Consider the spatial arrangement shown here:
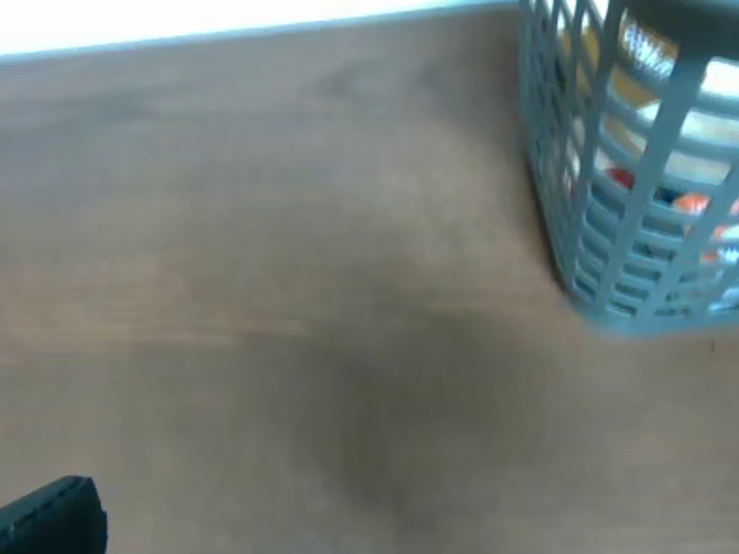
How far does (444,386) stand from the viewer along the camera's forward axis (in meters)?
0.393

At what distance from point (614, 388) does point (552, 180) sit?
0.138 m

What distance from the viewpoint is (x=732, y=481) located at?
34.2cm

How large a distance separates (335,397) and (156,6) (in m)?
0.437

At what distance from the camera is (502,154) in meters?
0.497

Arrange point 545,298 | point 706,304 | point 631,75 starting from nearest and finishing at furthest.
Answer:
1. point 631,75
2. point 706,304
3. point 545,298

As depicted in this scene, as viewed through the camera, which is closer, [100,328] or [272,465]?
[272,465]

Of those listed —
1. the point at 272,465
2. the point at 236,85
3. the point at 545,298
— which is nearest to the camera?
the point at 272,465

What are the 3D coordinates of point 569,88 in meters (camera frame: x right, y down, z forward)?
(0.096, -0.090, 0.291)

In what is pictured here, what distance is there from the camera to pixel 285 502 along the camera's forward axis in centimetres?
36.3

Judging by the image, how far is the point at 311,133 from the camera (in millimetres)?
530

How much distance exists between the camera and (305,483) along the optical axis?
1.207ft

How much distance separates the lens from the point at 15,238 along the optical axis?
49.8 centimetres

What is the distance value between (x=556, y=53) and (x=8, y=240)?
43.8 cm

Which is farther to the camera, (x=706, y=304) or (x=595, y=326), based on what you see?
(x=595, y=326)

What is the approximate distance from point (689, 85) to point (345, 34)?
45.4 cm

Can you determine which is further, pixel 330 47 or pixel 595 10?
pixel 330 47

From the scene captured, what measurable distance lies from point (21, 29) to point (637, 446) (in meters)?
0.664

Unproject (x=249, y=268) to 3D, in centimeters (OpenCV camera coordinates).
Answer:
(-8.9, -0.6, 45.9)

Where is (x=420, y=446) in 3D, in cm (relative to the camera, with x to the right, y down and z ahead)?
(3.2, 10.5, 37.3)

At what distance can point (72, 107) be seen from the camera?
0.579 meters

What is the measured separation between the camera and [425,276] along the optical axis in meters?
0.441

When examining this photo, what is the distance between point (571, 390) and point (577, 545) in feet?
0.309
